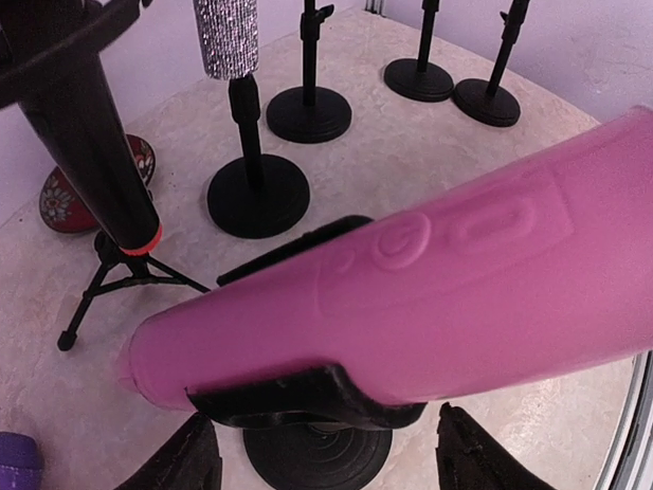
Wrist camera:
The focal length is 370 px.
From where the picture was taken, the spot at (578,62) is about 56.0 cm away.
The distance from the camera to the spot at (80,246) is 35.2 cm.
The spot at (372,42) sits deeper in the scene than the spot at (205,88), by 10.4 cm.
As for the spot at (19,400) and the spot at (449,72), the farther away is the spot at (449,72).
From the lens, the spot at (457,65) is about 59.5 cm away.
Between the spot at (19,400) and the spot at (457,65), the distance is 79.1 cm.
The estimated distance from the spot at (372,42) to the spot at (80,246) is 58.1 cm.
